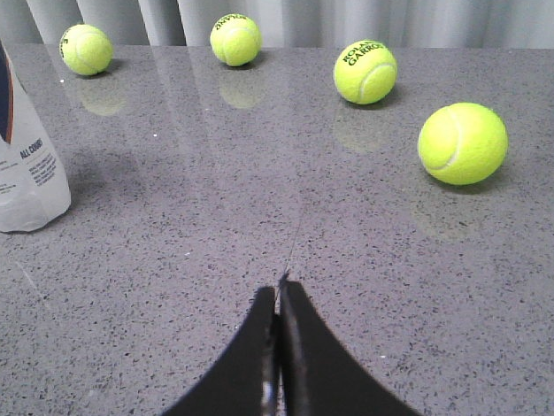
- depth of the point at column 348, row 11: 57 cm
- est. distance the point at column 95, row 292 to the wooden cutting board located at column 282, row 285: not visible
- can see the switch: no
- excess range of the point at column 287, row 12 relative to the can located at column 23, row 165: 27 cm
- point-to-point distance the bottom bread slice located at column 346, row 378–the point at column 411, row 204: not found
